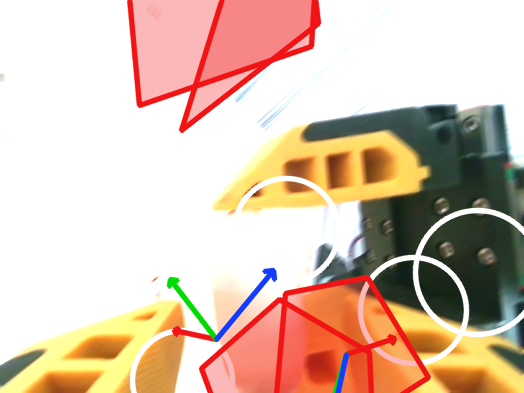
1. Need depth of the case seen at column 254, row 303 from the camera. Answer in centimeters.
That's 6.5 cm.
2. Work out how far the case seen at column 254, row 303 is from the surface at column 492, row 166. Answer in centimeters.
The distance is about 8.5 cm.
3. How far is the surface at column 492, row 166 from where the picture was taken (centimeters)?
Approximately 9.7 cm.
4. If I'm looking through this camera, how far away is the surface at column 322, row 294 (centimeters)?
Somewhere near 13.8 cm.
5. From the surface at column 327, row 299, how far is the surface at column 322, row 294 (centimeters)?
0.7 cm
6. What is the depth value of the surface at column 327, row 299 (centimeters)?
Close to 13.1 cm.
